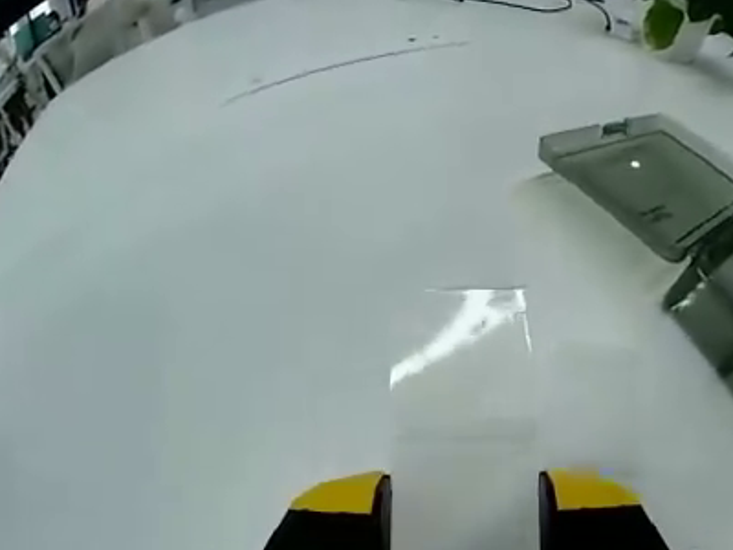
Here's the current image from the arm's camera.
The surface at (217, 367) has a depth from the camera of 7.0 inches.
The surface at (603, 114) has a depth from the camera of 11.6 inches.
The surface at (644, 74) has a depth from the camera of 14.8 inches.
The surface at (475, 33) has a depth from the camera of 17.1 inches.
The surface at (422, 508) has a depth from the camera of 5.1 inches.
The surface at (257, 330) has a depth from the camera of 7.4 inches.
